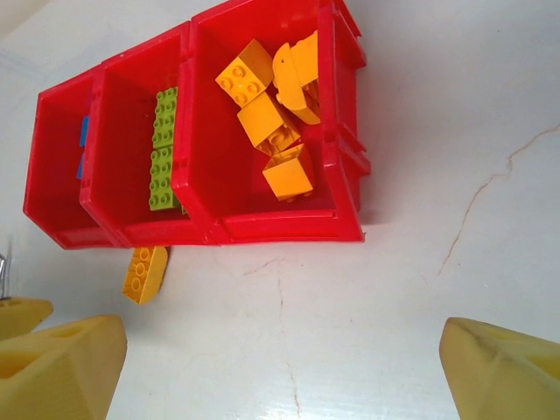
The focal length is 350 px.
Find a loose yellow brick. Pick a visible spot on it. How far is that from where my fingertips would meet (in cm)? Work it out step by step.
Where the fingertips would meet: pixel (283, 333), depth: about 9.4 cm
Loose yellow brick: pixel (144, 273), depth: about 33.9 cm
Ahead = object depth - fingertip depth = 33.9 - 9.4 = 24.5 cm
Right of the fingertips: about -13.3 cm
Down from the fingertips: about 2.9 cm
Straight-line distance = sqrt(ahead^2 + right^2 + down^2) = sqrt(24.5^2 + (-13.3)^2 + 2.9^2) = 28.0 cm
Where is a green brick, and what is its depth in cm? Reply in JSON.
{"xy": [162, 152], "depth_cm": 34.6}
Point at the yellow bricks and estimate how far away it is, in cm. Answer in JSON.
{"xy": [280, 122], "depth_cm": 26.6}
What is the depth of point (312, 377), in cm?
26.0
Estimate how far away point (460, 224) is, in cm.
22.4
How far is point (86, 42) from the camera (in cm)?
52.3
